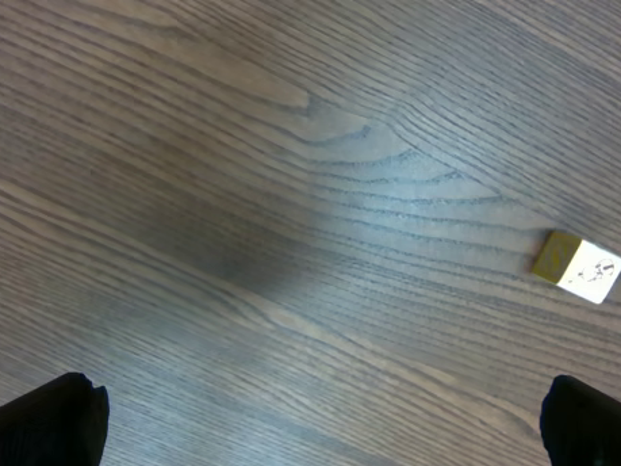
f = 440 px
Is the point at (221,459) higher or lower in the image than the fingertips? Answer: Lower.
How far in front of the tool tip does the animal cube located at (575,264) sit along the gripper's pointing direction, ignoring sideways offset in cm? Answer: 15.0 cm.
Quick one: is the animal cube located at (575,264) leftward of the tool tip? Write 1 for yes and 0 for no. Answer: 0
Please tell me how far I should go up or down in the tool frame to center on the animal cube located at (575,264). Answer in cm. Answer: 4.9 cm down.
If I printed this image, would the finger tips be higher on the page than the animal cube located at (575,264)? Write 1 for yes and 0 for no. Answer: 0.
